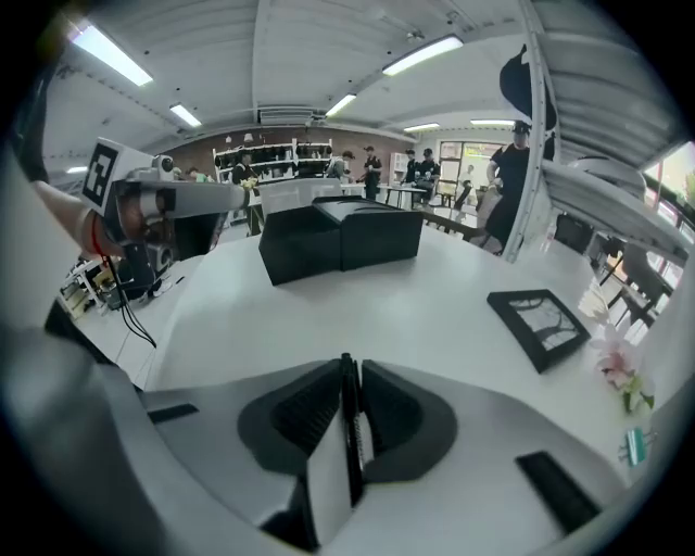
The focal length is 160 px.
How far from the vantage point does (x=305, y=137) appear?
3.40 m

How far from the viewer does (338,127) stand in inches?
140.55

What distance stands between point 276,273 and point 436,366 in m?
0.21

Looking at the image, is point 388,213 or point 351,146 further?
point 351,146

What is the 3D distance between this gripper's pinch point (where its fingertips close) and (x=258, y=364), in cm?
8.0

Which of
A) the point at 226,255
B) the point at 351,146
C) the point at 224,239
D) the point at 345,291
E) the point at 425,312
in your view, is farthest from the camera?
the point at 351,146

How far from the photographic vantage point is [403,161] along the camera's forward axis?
4729mm

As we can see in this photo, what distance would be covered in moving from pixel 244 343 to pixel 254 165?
4.79 metres

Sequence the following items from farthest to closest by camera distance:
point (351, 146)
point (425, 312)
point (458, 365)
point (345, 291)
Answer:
point (351, 146)
point (345, 291)
point (425, 312)
point (458, 365)

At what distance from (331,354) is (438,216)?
1.38 m

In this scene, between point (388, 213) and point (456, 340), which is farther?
point (388, 213)

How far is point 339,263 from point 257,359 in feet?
0.55

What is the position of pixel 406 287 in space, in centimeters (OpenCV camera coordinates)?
(7.7, 1.2, 21.7)

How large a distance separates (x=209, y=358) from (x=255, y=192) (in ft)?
8.23

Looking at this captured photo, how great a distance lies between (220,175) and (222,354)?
4954mm

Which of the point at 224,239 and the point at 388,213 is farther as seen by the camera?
the point at 224,239

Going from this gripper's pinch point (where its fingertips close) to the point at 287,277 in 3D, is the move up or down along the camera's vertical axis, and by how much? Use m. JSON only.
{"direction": "up", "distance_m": 0.055}

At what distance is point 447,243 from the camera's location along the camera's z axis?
356 millimetres

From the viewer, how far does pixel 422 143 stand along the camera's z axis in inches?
178.08

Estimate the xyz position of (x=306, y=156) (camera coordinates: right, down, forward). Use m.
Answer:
(-1.139, -3.179, 3.600)

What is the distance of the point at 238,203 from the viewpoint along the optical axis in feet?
0.45

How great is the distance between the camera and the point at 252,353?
0.13 m

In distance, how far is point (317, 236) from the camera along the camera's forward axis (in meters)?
0.21

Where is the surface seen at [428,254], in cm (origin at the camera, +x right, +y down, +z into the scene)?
(15.3, -4.7, 30.1)

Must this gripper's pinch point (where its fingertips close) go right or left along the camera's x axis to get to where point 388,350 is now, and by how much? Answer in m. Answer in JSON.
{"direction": "right", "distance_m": 0.041}

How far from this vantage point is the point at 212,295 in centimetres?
19.9

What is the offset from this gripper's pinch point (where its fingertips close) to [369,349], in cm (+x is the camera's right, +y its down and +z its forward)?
(2.5, 1.1, 3.5)
